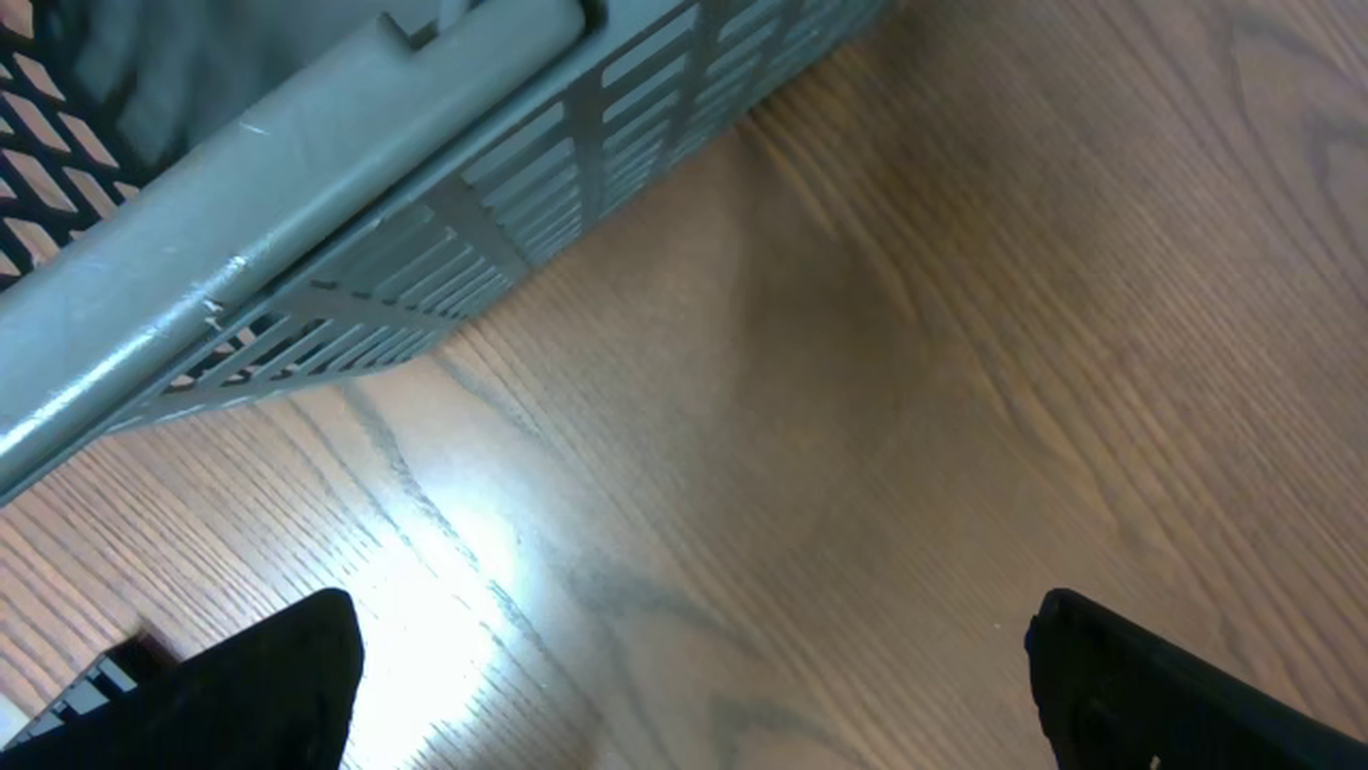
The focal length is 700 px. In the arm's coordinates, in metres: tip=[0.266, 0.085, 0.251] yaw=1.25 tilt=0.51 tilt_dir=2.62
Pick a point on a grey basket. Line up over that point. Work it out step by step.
Grey basket: at (400, 199)
Where the gripper would land: (628, 472)
Gap right in the picture ≈ -0.049 m
Gap up in the picture ≈ 0.068 m
Picture right, in the arm's axes = (cos(yaw), sin(yaw)) = (cos(1.25), sin(1.25)) = (0.315, 0.949)
Picture up, in the arm's axes = (-sin(yaw), cos(yaw)) = (-0.949, 0.315)
Move = gap right × picture right + gap up × picture up = -0.049 × (0.315, 0.949) + 0.068 × (-0.949, 0.315) = (-0.080, -0.025) m
New position = tip + move = (0.266, 0.085) + (-0.080, -0.025) = (0.186, 0.060) m
Distance to move = √((-0.080)² + (-0.025)²) = 0.084 m
Lined up before moving (within 0.02 m)? 0.084 ≥ 0.02, so no
